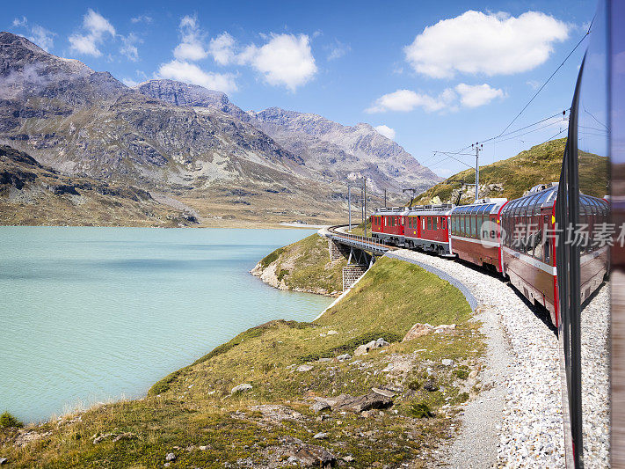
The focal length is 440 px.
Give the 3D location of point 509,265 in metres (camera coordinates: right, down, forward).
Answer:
(10.06, 1.58, 22.04)

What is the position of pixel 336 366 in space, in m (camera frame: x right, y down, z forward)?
(1.07, 5.87, 19.40)

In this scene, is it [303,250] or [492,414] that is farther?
[303,250]

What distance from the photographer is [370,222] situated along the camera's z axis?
74.8 meters

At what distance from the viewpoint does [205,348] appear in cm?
3658

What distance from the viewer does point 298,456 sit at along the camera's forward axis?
10.4 metres

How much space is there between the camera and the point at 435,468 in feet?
32.4

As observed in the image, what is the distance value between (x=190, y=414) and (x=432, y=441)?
7.85 m

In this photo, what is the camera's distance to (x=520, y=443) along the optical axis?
9586 millimetres

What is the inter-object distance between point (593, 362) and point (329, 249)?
71554 mm

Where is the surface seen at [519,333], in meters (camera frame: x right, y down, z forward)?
(7.76, 3.73, 16.20)

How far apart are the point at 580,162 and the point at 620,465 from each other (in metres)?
2.21

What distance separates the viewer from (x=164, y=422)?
522 inches

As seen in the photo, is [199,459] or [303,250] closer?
[199,459]

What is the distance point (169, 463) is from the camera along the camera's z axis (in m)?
10.5

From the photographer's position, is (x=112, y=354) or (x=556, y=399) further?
(x=112, y=354)

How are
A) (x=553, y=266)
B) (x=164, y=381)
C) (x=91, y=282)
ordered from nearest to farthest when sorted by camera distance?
(x=553, y=266), (x=164, y=381), (x=91, y=282)

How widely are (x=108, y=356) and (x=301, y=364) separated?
67.4 feet

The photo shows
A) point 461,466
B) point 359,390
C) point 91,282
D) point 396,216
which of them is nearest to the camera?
point 461,466

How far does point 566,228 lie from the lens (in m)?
4.40

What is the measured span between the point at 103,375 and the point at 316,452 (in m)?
25.4

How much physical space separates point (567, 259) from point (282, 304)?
50.7 meters

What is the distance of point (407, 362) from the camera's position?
1655 cm
